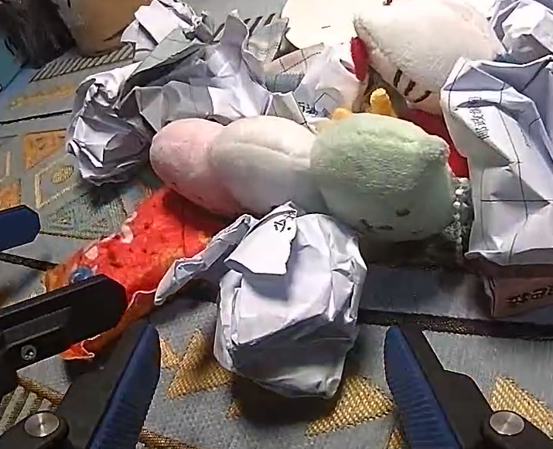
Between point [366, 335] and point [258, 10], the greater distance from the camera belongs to point [258, 10].
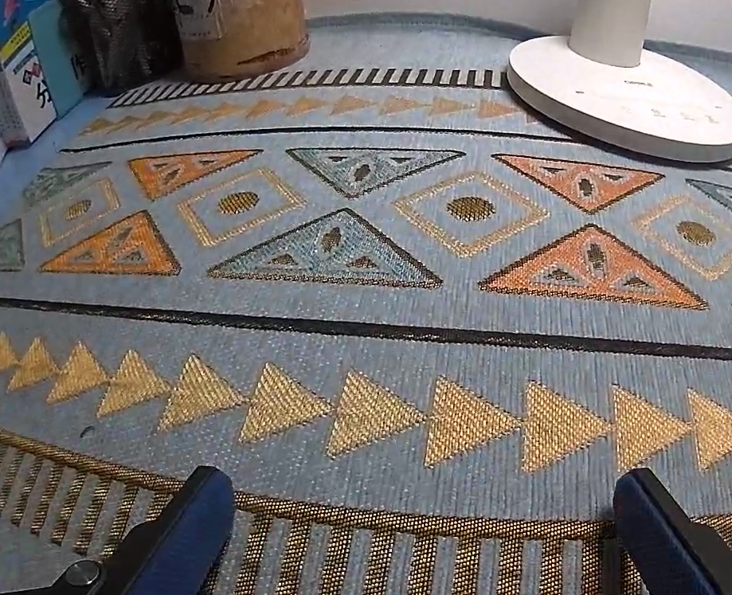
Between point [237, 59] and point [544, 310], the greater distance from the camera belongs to point [237, 59].
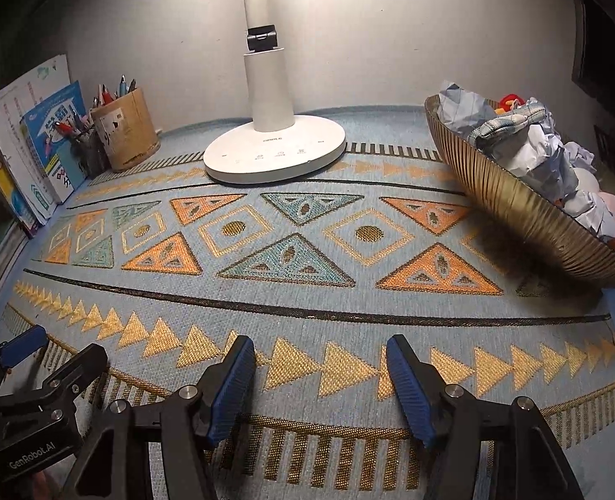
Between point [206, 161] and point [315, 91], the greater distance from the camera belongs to point [315, 91].
